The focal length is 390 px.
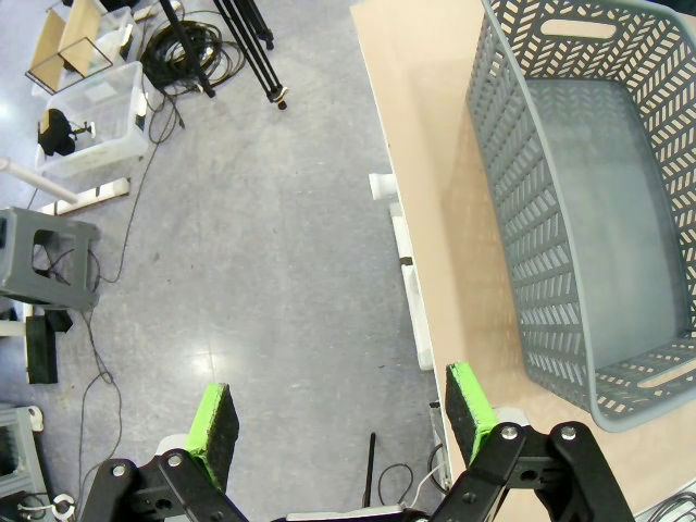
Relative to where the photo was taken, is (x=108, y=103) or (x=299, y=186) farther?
(x=108, y=103)

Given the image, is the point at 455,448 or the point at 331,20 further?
the point at 331,20

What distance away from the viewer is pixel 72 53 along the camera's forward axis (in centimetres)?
110.4

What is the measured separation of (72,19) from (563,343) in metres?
1.871

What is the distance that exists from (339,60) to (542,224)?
4.345 ft

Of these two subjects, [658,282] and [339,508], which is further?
[339,508]

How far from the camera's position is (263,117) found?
1314 millimetres

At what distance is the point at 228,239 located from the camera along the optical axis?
125.6 centimetres

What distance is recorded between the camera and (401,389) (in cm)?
113.2

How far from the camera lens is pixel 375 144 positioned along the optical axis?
4.137ft

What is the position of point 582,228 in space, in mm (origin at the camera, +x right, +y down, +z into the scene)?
(211, -32, 307)

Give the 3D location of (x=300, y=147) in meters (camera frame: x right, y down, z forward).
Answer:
(-0.154, -0.395, 1.283)

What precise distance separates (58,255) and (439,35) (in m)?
1.626

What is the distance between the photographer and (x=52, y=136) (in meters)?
1.191

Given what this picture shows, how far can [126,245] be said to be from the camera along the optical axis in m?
1.295

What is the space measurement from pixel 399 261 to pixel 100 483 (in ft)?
3.736

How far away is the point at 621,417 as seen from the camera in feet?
0.570
